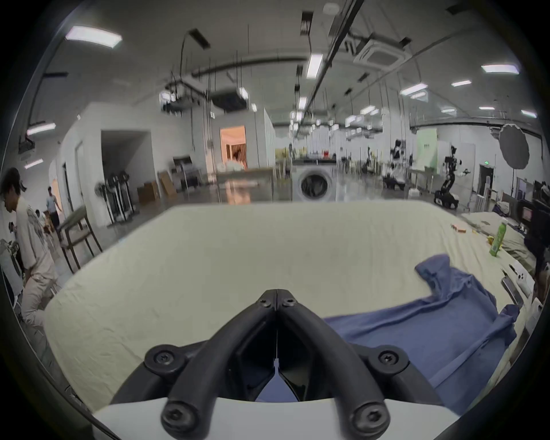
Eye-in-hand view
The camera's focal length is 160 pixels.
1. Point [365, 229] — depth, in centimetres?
59.2
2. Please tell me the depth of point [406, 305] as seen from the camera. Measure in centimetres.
24.3
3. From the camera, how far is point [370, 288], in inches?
12.4
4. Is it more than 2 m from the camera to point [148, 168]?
yep
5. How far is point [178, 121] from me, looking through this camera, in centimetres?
477.3
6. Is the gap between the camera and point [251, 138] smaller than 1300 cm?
yep
